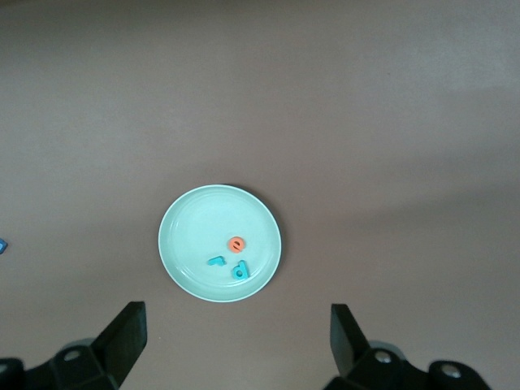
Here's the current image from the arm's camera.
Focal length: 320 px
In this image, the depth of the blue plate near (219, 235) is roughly 52.2 cm.
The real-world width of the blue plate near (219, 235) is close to 19.8 cm.
